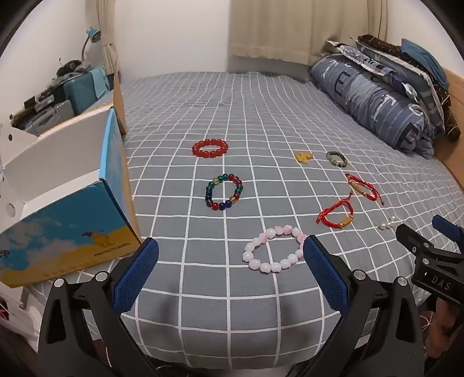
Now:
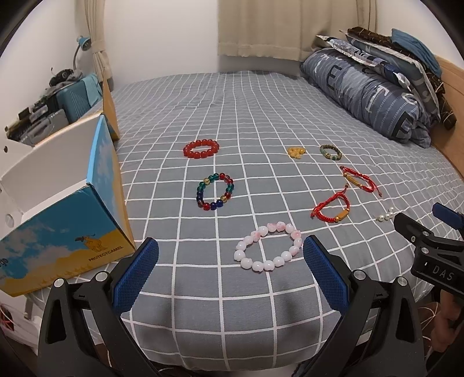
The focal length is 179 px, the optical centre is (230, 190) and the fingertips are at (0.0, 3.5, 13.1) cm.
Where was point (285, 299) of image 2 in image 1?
[290, 300]
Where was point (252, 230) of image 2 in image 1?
[260, 232]
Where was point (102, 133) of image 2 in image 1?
[112, 127]
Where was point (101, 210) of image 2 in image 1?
[113, 206]
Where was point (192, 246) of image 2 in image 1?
[200, 245]
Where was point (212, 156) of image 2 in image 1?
[221, 156]
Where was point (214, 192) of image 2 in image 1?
[223, 192]
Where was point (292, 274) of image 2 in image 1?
[297, 276]
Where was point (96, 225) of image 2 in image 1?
[105, 221]
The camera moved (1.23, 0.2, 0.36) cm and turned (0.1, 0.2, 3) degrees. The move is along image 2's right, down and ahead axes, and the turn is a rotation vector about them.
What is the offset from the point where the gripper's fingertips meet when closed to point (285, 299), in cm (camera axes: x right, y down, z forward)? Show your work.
Same point in image 1: (290, 300)
Lens distortion: too large to triangulate
Depth ≈ 14.8 cm
Right of the camera ≈ 5.5 cm
Down from the camera ≈ 10.9 cm
Offset = (right, down, depth) - fingertips = (5.5, 10.9, 14.8) - (0.0, 3.5, 13.1) = (5.5, 7.4, 1.7) cm
Between the fingers? no
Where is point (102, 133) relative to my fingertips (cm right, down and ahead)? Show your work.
Same point in image 1: (112, 127)
Lens distortion: too large to triangulate
Depth ≈ 21.6 cm
Right of the camera ≈ -20.1 cm
Down from the camera ≈ -9.0 cm
Offset = (right, down, depth) - fingertips = (-20.1, -9.0, 21.6) - (0.0, 3.5, 13.1) = (-20.1, -12.5, 8.5) cm
Between the fingers? no
